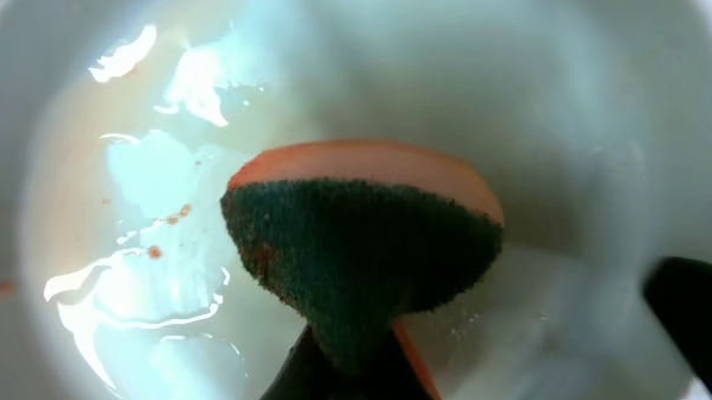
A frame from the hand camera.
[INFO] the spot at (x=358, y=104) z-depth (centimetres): 9.2
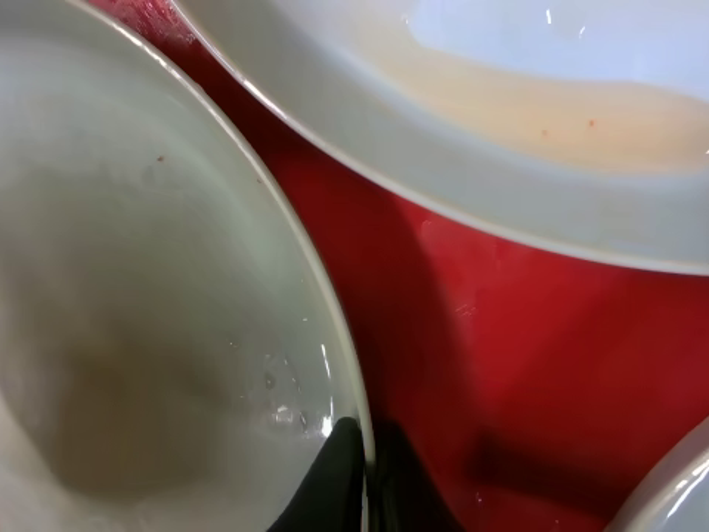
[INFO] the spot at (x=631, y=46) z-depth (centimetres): 7.1
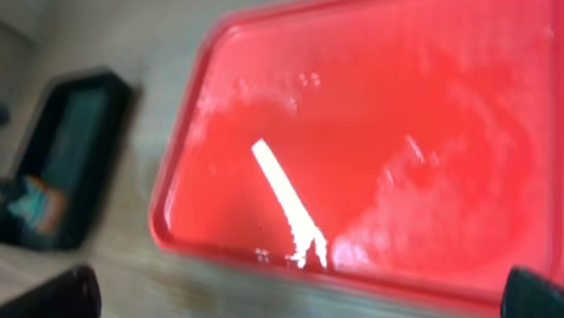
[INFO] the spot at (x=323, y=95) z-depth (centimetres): 42.7
